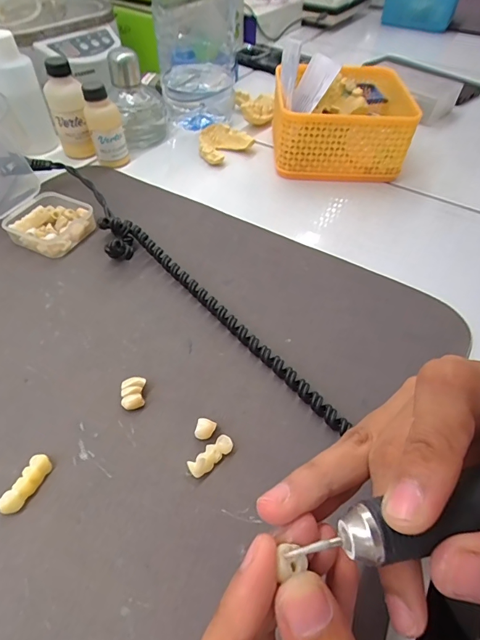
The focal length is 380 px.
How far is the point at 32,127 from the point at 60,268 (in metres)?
0.20

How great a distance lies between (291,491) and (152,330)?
0.17m

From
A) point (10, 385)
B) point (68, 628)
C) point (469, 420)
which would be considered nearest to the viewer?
point (469, 420)

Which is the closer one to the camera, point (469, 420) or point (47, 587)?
point (469, 420)

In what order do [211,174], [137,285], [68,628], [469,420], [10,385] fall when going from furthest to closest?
[211,174] > [137,285] > [10,385] > [68,628] > [469,420]

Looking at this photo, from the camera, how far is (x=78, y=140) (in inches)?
15.31

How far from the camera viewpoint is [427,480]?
0.10 metres

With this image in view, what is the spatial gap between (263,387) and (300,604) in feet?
0.45

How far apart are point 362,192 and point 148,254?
0.23m

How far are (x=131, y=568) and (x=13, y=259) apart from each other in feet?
0.79

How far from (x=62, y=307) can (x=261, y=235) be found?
168 mm

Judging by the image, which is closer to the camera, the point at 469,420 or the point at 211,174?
the point at 469,420

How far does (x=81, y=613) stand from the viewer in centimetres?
16.4

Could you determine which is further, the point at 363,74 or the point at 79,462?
the point at 363,74

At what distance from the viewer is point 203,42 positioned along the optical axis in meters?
0.44

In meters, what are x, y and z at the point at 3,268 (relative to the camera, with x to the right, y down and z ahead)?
(-0.180, -0.039, 0.292)

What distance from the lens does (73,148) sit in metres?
0.40

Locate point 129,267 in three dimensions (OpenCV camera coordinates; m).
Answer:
(-0.086, -0.041, 0.300)

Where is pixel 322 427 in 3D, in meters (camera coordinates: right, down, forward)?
(0.048, 0.062, 0.220)

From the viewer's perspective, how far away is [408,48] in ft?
2.49

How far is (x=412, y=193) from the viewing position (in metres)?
0.38

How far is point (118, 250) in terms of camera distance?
0.932 ft

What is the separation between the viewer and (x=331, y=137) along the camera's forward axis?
0.36 m
